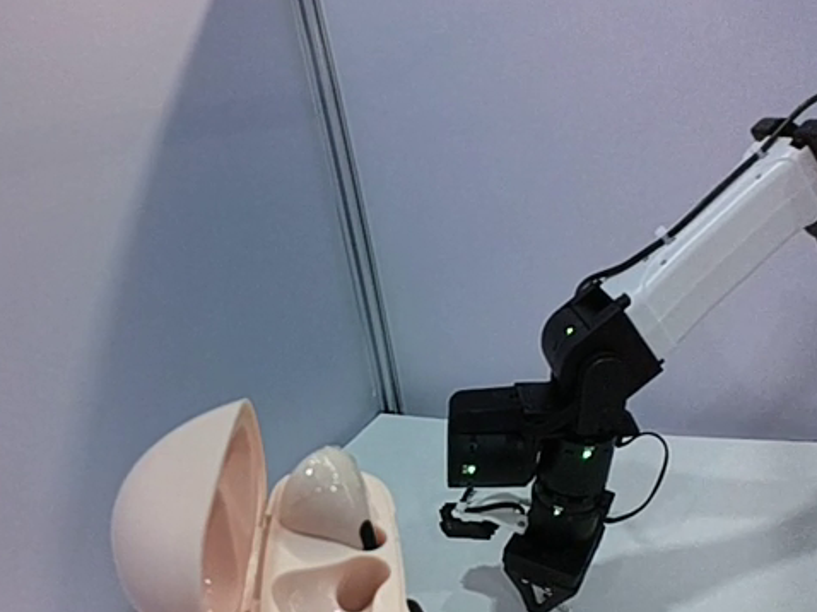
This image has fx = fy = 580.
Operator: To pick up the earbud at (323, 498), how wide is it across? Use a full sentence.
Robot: Edge to edge, the earbud at (323, 498) spans 1.3 cm.
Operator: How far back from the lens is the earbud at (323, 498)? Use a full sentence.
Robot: In this image, the depth of the earbud at (323, 498) is roughly 8.3 cm.
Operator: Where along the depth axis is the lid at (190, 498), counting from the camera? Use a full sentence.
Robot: From where the picture was taken, the lid at (190, 498) is about 6.8 cm away.
